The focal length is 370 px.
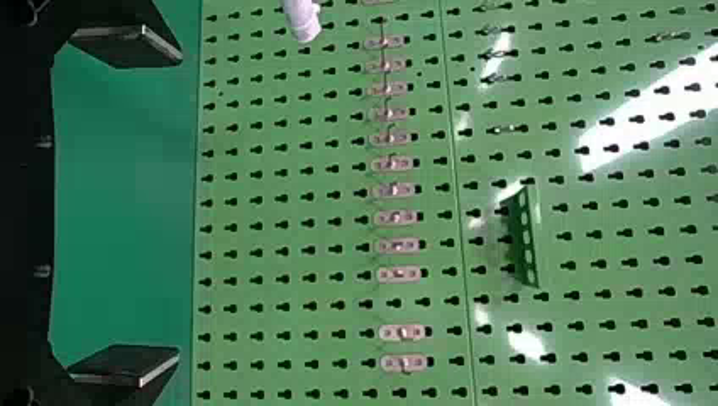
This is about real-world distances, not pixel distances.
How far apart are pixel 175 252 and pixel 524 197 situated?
0.608 m

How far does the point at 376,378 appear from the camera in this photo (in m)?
0.627

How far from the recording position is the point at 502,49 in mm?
689

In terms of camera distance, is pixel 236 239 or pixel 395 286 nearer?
pixel 395 286

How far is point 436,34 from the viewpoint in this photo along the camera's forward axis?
2.326 feet

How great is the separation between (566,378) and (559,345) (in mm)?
51

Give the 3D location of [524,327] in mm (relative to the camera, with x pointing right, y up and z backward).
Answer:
(274, -204, -611)

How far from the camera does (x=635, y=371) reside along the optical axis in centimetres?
58.4

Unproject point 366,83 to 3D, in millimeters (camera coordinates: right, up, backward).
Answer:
(11, 238, -709)

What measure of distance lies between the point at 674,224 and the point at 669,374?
244mm

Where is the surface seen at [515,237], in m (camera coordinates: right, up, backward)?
(0.265, -0.054, -0.625)

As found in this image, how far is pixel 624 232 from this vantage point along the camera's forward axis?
2.088ft

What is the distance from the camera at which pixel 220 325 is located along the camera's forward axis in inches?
26.38

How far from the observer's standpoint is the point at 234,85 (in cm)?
74.0

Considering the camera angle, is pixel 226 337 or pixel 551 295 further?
pixel 226 337

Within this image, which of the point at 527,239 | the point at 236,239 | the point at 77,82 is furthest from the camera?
the point at 236,239

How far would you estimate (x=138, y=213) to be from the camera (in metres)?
0.561

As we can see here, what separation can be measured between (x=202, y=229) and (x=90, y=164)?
0.824ft

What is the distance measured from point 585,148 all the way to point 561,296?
10.61 inches

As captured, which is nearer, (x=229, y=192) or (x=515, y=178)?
(x=515, y=178)

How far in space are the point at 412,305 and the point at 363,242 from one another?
0.139 metres

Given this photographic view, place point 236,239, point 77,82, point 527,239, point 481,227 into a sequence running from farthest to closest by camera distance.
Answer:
point 236,239 → point 481,227 → point 527,239 → point 77,82

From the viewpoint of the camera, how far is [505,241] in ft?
2.158
